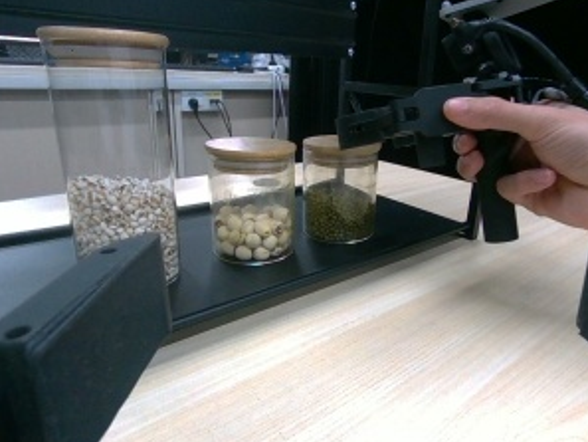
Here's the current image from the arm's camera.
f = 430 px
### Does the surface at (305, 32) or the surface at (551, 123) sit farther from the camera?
surface at (305, 32)

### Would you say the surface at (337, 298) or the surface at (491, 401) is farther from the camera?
surface at (337, 298)

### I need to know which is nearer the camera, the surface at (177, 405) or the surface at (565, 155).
surface at (177, 405)

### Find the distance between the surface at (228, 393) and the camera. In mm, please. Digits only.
219

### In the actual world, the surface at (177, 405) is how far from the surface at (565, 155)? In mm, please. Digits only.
264

